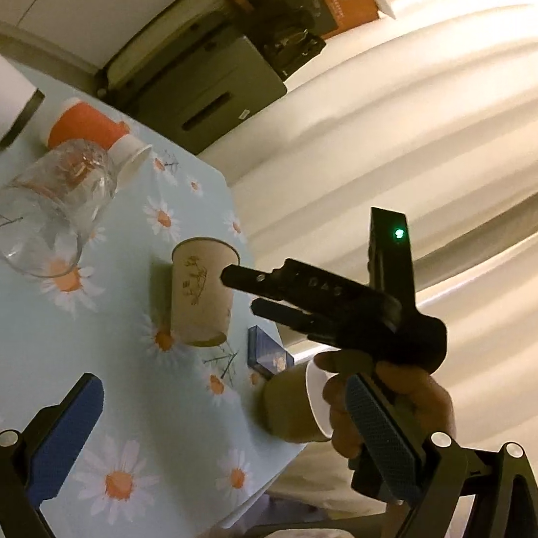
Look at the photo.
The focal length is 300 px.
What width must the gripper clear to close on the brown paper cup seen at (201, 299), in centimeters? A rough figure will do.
It measures about 5 cm.
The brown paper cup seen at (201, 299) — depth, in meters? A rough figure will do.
Close to 0.26 m.
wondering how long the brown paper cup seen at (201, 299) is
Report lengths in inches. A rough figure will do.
Best guess, 4 in.
